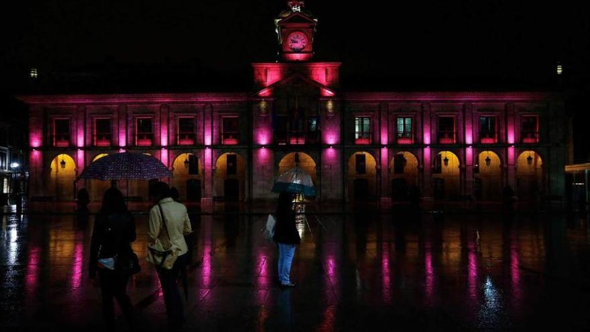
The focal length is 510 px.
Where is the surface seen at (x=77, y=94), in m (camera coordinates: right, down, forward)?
(-18.30, -6.04, 42.94)

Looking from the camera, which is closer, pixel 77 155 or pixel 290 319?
pixel 290 319

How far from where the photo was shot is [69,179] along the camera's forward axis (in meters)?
44.7

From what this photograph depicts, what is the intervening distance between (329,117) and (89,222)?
22122 millimetres

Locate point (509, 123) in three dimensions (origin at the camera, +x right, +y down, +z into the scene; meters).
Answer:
(18.11, -3.57, 43.16)

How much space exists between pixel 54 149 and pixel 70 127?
2343 mm

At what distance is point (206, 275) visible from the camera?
10.2 metres

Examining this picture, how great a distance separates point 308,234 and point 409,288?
991 cm

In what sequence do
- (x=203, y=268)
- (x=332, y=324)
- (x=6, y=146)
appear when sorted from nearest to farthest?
(x=332, y=324) → (x=203, y=268) → (x=6, y=146)

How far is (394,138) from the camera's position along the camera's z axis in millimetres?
42719

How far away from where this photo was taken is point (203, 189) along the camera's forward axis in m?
42.6

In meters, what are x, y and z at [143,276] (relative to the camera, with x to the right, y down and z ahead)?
(-3.03, 2.22, 10.23)

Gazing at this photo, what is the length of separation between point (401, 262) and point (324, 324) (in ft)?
18.3

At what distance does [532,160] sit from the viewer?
145 feet

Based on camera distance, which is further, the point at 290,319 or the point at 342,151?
the point at 342,151

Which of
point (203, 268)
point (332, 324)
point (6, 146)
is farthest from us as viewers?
point (6, 146)

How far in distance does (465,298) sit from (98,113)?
134ft

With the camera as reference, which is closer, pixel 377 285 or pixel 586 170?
pixel 377 285

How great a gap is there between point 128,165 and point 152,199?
34.8m

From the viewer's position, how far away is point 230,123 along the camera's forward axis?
43.3 m

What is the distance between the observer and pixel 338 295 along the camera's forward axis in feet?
27.8

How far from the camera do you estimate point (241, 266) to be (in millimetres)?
11391

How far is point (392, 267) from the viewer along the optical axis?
11180 mm
